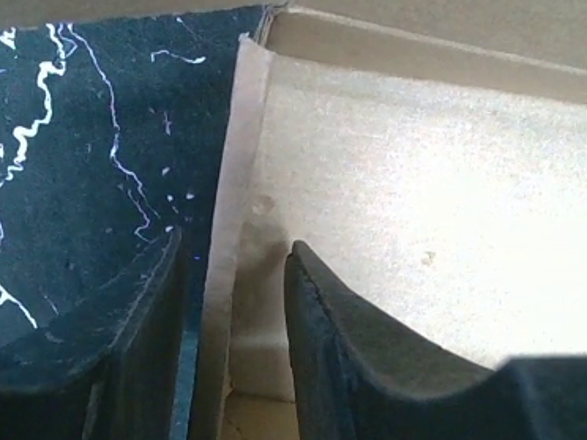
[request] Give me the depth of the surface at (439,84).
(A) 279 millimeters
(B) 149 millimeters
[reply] B
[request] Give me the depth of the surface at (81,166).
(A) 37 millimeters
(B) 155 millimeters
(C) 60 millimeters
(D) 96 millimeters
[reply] B
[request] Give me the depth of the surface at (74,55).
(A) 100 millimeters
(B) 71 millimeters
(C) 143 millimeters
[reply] C
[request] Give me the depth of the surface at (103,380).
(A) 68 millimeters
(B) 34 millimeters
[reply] A
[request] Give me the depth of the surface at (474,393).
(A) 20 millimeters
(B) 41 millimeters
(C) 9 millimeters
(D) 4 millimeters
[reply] B
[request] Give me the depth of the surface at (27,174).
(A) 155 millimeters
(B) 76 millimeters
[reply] A
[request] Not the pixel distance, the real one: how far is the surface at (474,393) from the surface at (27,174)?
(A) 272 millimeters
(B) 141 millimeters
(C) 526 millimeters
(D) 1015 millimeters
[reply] B
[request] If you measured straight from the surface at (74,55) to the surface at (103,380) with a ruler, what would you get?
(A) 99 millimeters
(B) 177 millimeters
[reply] A
